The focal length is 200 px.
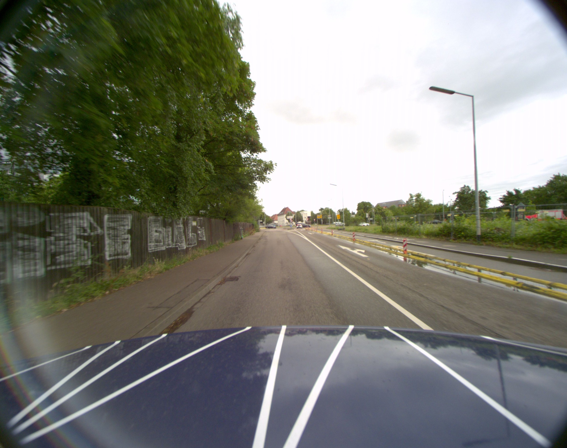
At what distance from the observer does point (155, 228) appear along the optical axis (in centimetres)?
716

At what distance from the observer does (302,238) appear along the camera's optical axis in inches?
896

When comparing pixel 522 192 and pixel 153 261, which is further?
pixel 522 192

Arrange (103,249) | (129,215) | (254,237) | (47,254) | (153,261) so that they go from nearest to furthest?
(47,254) → (103,249) → (129,215) → (153,261) → (254,237)

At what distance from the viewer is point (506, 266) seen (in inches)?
288

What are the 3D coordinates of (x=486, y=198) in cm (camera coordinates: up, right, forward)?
(696, 4990, 4913)

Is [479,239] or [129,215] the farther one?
[479,239]

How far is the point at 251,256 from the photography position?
36.8 ft

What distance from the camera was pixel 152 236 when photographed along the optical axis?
22.8 feet

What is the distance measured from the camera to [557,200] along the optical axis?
197 feet

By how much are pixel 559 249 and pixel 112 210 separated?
1602cm

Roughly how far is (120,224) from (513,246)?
1583 centimetres

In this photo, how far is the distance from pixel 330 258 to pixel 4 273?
361 inches

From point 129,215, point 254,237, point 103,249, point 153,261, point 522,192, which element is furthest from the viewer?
point 522,192

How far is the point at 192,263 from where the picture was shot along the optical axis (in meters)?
8.53

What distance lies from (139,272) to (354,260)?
7.97m

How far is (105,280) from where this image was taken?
4.50 meters

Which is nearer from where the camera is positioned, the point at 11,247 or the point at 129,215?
the point at 11,247

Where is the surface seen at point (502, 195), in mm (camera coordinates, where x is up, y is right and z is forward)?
(10178, 71252, 65007)

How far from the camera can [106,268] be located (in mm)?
5169

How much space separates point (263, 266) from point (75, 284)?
18.0 feet

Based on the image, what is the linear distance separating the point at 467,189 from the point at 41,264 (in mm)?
73384

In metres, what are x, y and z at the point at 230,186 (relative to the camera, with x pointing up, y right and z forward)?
(1.88, -2.61, 9.54)
